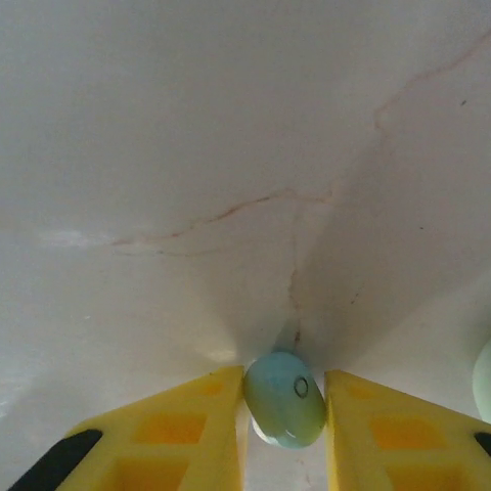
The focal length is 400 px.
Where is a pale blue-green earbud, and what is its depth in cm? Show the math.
Position in the image: (284, 399)
Endpoints: (268, 354), (300, 447)
Apparent span = √((300 − 268)² + (447 − 354)²) = 98 px
True span ≈ 2.1 cm
Distance from the camera = focal length × true span ÷ apparent span = 400 × 2.1 ÷ 98 = 8.6 cm
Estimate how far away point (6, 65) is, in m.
0.061
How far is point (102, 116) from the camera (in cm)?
6.6
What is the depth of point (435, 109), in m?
0.067
